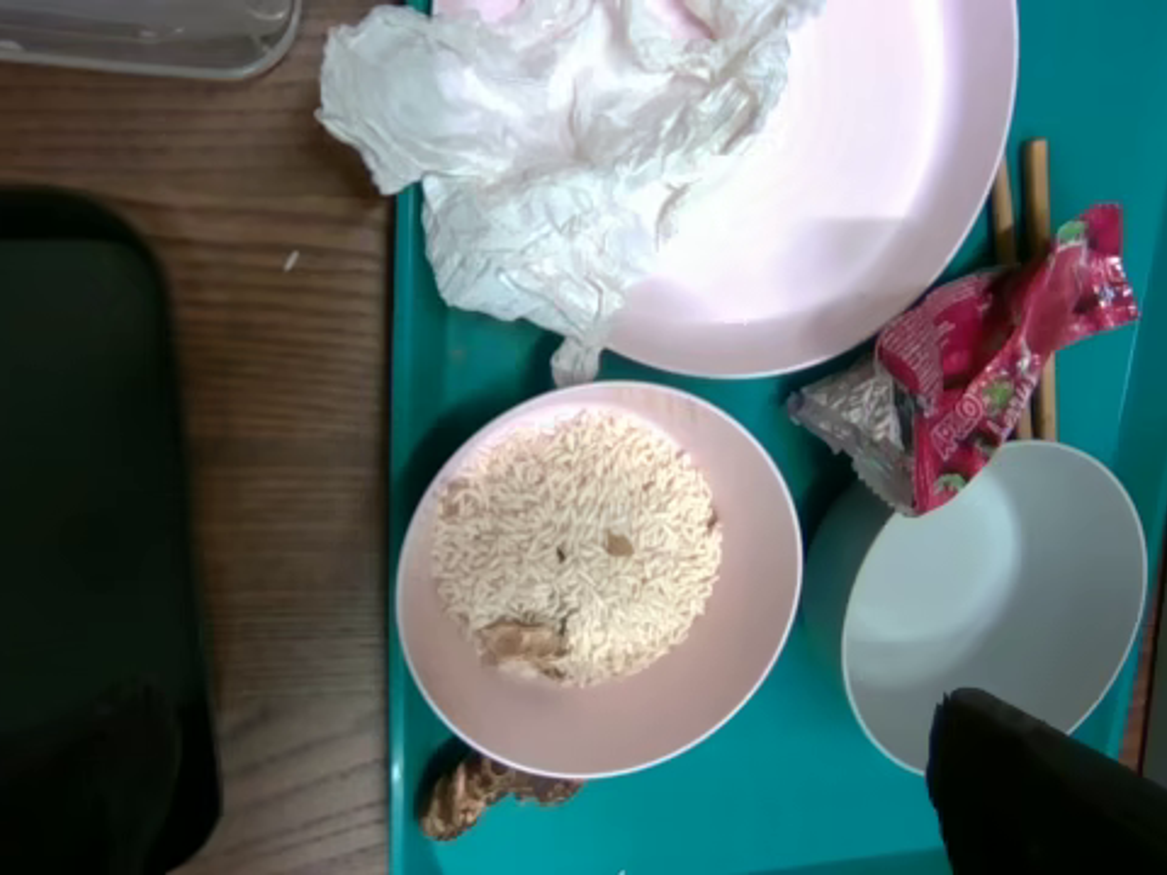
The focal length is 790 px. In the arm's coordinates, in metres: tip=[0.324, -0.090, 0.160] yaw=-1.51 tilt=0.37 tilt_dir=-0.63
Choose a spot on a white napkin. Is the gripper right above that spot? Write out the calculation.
White napkin: at (557, 113)
Where the gripper would land: (439, 477)
Offset right in the image ≈ 0.037 m
Offset up in the image ≈ 0.103 m
Image right, in the arm's axes = (cos(yaw), sin(yaw)) = (cos(-1.51), sin(-1.51)) = (0.061, -0.998)
Image up, in the arm's axes = (-sin(yaw), cos(yaw)) = (0.998, 0.061)
Move = offset right · image right + offset up · image up = 0.037 · (0.061, -0.998) + 0.103 · (0.998, 0.061) = (0.105, -0.031) m
Goal = tip + move = (0.324, -0.090) + (0.105, -0.031) = (0.429, -0.121) m
Length of the move = √(0.105² + (-0.031)²) = 0.109 m
Lined up (within 0.02 m)? 0.109 ≥ 0.02, so no
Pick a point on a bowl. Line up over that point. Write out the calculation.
Bowl: at (599, 730)
Where the gripper would land: (439, 477)
Offset right in the image ≈ 0.049 m
Offset up in the image ≈ -0.083 m
Image right, in the arm's axes = (cos(yaw), sin(yaw)) = (cos(-1.51), sin(-1.51)) = (0.061, -0.998)
Image up, in the arm's axes = (-sin(yaw), cos(yaw)) = (0.998, 0.061)
Move = offset right · image right + offset up · image up = 0.049 · (0.061, -0.998) + (-0.083) · (0.998, 0.061) = (-0.080, -0.054) m
Goal = tip + move = (0.324, -0.090) + (-0.080, -0.054) = (0.244, -0.144) m
Length of the move = √((-0.080)² + (-0.054)²) = 0.097 m
Already lined up (within 0.02 m)? 0.097 ≥ 0.02, so no
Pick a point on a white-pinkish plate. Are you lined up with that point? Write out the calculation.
White-pinkish plate: at (822, 234)
Where the gripper would land: (439, 477)
Offset right in the image ≈ 0.131 m
Offset up in the image ≈ 0.072 m
Image right, in the arm's axes = (cos(yaw), sin(yaw)) = (cos(-1.51), sin(-1.51)) = (0.061, -0.998)
Image up, in the arm's axes = (-sin(yaw), cos(yaw)) = (0.998, 0.061)
Move = offset right · image right + offset up · image up = 0.131 · (0.061, -0.998) + 0.072 · (0.998, 0.061) = (0.080, -0.126) m
Goal = tip + move = (0.324, -0.090) + (0.080, -0.126) = (0.404, -0.216) m
Length of the move = √(0.080² + (-0.126)²) = 0.149 m
Lined up (within 0.02 m)? 0.149 ≥ 0.02, so no
